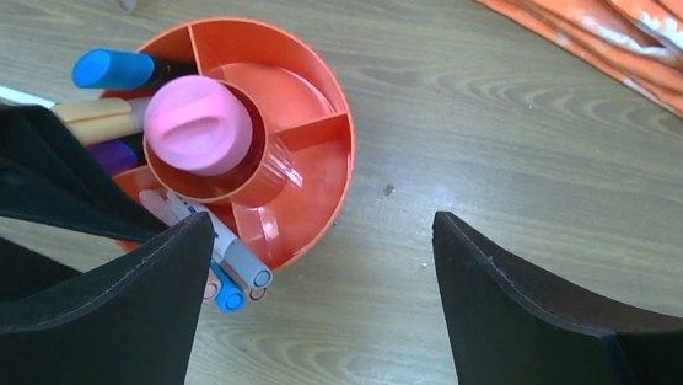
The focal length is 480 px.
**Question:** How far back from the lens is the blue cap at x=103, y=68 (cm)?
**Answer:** 23.1

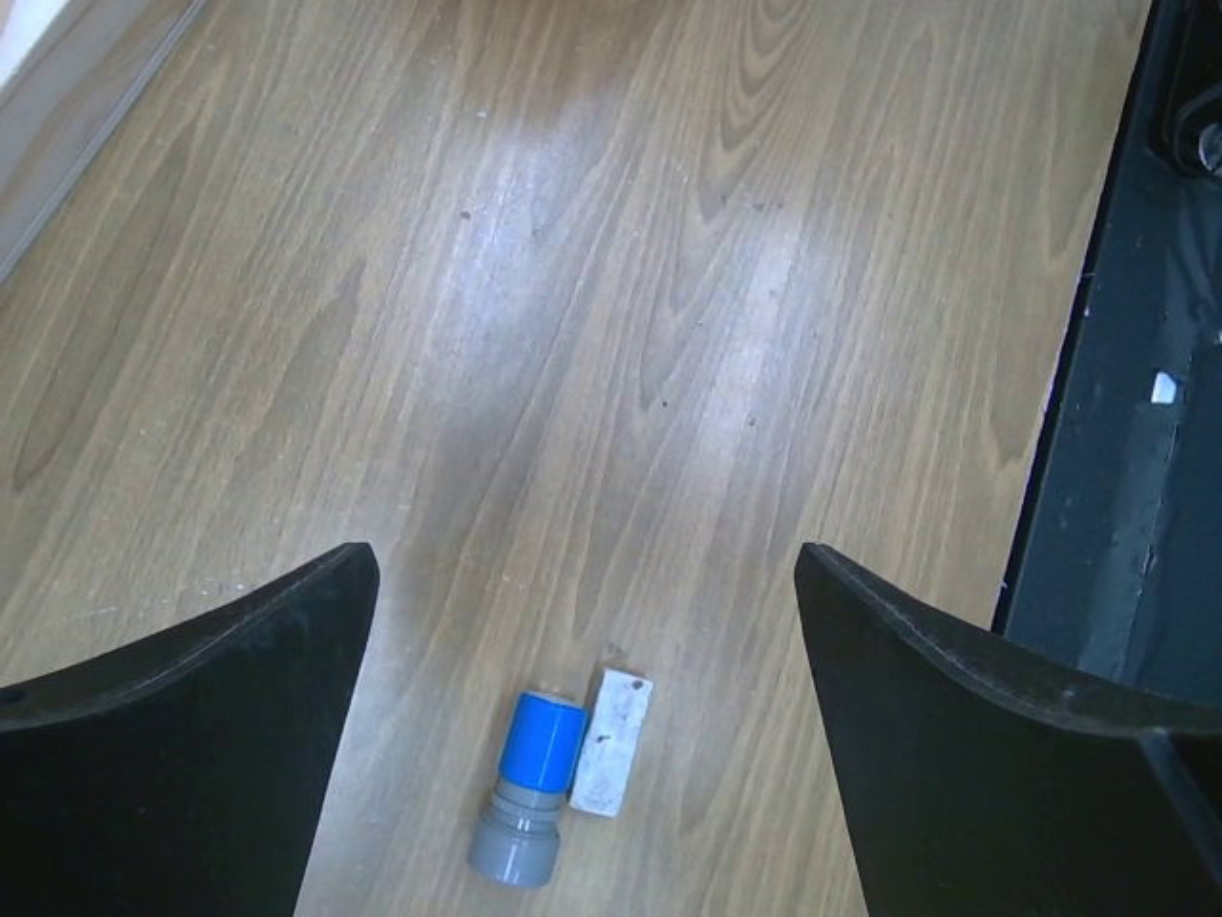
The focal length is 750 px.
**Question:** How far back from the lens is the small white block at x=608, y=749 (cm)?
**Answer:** 29.1

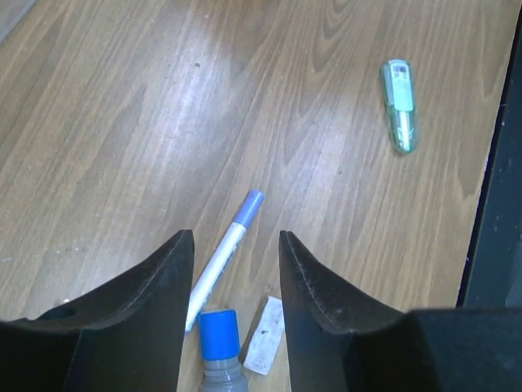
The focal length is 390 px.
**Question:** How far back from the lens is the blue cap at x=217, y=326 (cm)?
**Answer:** 27.0

